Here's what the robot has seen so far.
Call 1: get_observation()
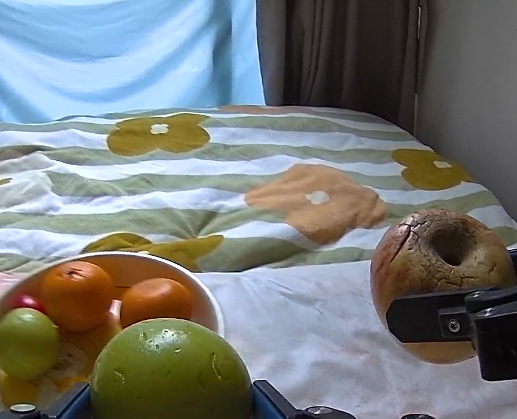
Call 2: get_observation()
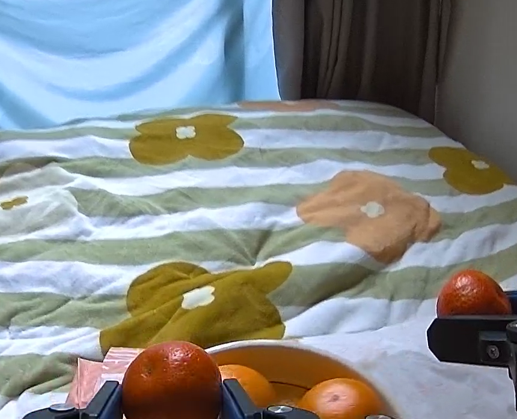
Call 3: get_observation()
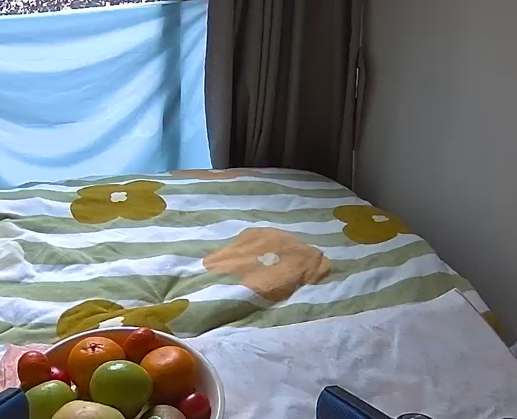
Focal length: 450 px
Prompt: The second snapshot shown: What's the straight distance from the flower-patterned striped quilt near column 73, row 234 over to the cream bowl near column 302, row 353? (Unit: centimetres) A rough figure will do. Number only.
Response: 59

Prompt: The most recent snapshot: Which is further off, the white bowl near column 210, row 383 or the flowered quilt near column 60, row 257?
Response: flowered quilt

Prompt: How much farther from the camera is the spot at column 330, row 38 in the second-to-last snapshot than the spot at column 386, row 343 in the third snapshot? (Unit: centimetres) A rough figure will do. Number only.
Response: 86

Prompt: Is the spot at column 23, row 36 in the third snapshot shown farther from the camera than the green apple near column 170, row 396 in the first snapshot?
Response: yes

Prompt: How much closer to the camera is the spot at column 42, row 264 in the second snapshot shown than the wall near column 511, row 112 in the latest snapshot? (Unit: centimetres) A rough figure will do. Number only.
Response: 32

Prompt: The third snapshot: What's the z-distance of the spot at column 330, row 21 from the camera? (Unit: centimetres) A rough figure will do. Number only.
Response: 155

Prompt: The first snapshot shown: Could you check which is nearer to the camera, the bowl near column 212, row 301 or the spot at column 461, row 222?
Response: spot at column 461, row 222

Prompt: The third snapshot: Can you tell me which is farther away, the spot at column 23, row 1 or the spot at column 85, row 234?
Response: spot at column 23, row 1

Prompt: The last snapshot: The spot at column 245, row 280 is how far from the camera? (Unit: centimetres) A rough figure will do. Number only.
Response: 94

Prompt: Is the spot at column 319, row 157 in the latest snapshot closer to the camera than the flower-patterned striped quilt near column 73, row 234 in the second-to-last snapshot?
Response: no

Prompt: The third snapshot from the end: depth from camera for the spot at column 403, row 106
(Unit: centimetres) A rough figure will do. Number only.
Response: 154

